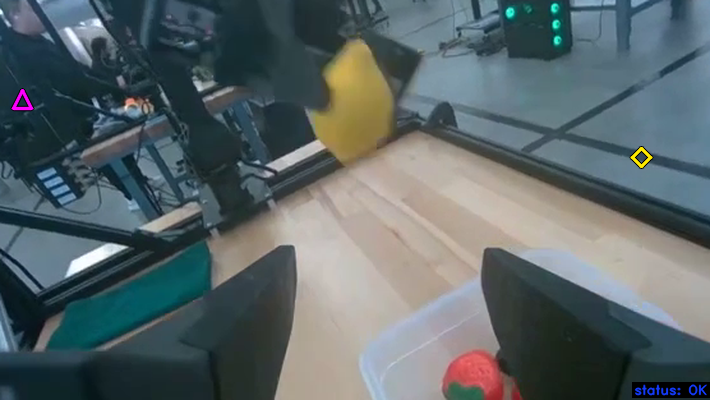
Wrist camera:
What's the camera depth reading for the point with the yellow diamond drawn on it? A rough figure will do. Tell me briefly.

Looks like 1887 millimetres.

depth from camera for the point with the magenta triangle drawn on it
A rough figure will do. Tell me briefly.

Somewhere near 1896 millimetres.

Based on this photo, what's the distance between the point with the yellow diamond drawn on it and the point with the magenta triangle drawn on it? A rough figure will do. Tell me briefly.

~2880 millimetres

